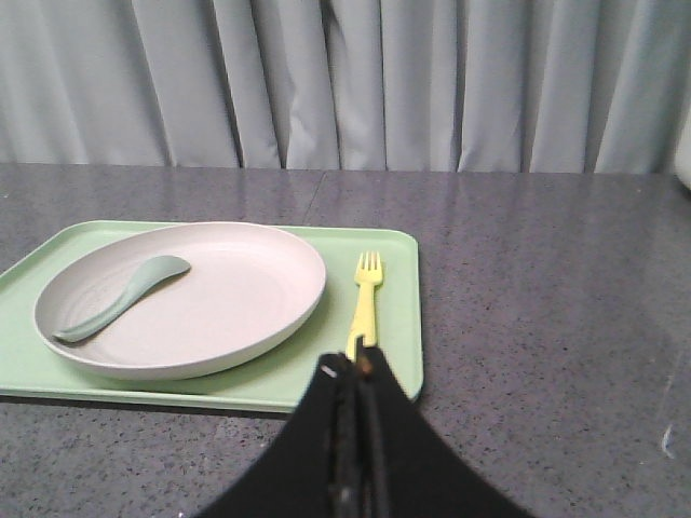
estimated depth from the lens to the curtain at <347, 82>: 29.3 inches
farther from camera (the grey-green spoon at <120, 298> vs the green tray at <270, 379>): The grey-green spoon
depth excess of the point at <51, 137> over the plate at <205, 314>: 15.2 inches
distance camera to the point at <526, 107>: 28.8 inches
